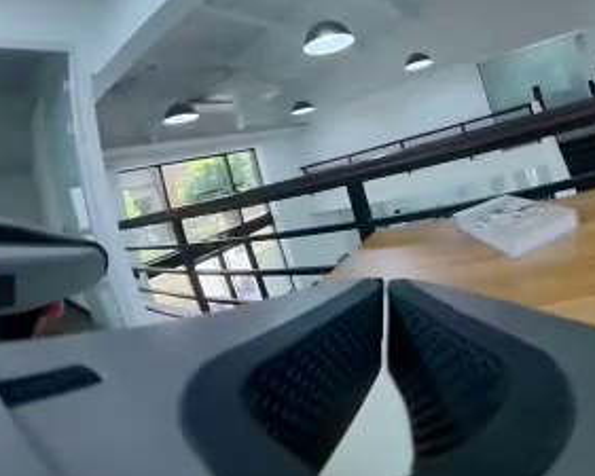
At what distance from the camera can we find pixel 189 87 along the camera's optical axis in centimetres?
540.8

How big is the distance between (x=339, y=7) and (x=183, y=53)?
2.780m

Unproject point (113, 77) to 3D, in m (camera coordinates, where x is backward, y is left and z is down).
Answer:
(-2.337, 1.587, -1.170)

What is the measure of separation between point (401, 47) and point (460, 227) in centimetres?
609.7

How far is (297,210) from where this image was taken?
7.759 meters

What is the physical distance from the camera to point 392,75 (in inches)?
222.97

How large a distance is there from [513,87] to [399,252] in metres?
6.109

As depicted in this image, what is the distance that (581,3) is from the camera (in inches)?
123.04

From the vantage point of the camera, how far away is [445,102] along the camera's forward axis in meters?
5.335

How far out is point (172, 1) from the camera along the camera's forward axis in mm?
1497

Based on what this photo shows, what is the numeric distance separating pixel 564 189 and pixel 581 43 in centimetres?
619.4

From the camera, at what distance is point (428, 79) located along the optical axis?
532.5 cm

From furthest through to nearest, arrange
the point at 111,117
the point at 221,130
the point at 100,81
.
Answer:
the point at 221,130
the point at 111,117
the point at 100,81

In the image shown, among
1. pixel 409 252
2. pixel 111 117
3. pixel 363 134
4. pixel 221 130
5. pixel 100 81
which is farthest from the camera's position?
pixel 363 134

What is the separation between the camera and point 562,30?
3.571 m

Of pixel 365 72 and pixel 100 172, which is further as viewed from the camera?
pixel 365 72

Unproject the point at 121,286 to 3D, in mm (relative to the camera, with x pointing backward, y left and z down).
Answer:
(-2456, 1299, 412)

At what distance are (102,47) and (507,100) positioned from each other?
6.367m

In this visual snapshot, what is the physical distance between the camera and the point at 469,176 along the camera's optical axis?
521.8cm

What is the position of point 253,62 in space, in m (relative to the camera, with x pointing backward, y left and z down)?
(-5.733, 1.035, -3.354)

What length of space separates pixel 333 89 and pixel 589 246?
6893 millimetres

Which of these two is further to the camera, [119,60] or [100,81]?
[100,81]

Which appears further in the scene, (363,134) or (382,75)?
(363,134)
